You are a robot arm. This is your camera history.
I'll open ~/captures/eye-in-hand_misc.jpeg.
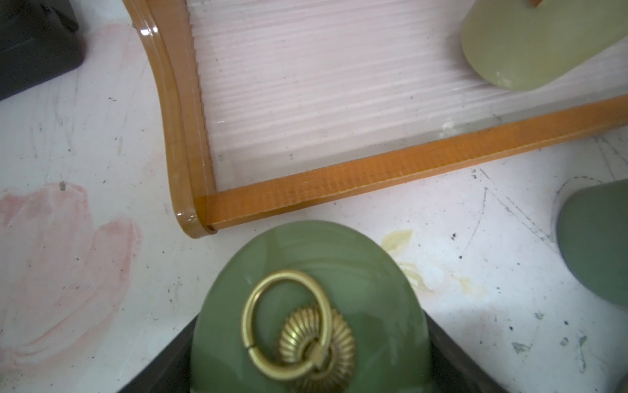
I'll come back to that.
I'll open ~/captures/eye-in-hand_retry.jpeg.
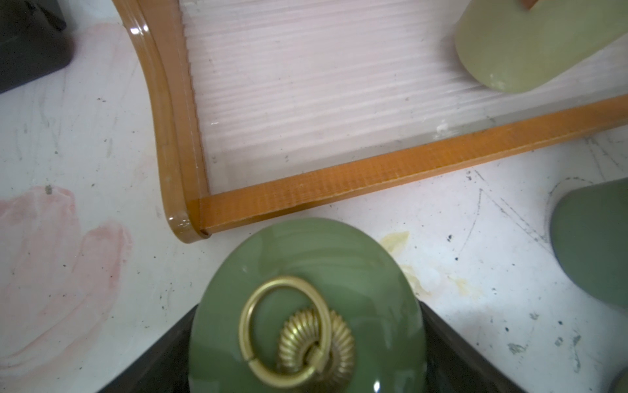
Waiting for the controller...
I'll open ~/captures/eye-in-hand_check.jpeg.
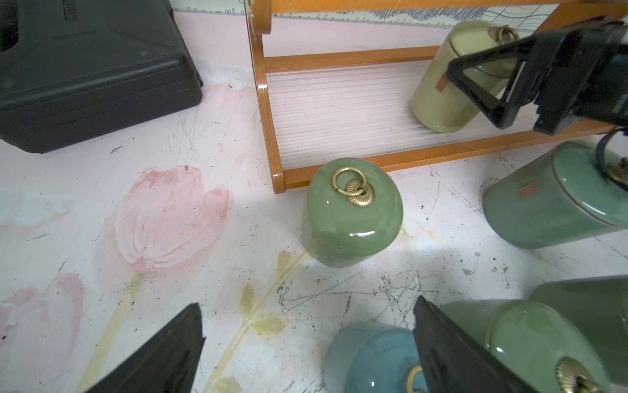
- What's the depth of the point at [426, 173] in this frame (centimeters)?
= 27.7
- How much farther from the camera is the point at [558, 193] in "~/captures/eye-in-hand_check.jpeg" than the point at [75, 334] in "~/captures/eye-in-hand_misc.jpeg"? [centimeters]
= 5.5
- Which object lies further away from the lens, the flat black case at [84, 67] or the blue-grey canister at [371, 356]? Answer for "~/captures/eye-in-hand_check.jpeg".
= flat black case
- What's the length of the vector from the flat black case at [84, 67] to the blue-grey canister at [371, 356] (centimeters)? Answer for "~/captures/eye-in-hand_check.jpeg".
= 33.3
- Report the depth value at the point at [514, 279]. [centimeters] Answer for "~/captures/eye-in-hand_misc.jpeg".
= 15.2
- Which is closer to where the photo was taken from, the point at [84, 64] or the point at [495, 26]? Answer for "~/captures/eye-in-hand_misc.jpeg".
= point at [495, 26]
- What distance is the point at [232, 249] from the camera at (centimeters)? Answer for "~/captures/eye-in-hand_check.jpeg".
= 21.8
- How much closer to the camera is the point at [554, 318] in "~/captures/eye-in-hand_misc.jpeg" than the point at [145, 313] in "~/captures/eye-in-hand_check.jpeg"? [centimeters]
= 4.2
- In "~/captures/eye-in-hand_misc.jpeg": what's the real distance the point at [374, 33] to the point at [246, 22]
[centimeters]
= 10.5
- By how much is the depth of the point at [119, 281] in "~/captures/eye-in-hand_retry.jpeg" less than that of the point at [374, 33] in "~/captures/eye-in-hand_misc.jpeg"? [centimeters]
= 4.4
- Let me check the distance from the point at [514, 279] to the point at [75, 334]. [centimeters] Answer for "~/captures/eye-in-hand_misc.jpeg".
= 28.7
